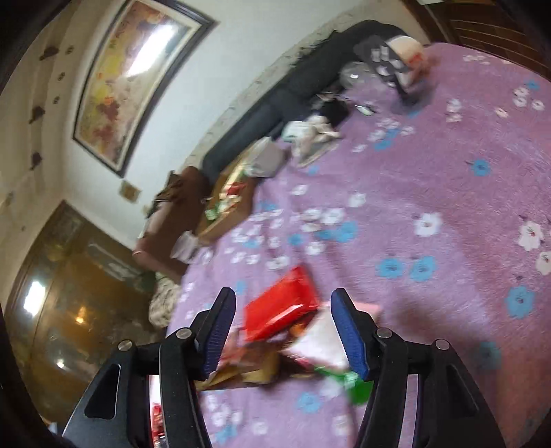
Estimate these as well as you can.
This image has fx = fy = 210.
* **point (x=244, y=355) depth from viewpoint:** 160 mm
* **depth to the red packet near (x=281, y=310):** 207 mm
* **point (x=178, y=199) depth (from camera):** 1469 mm
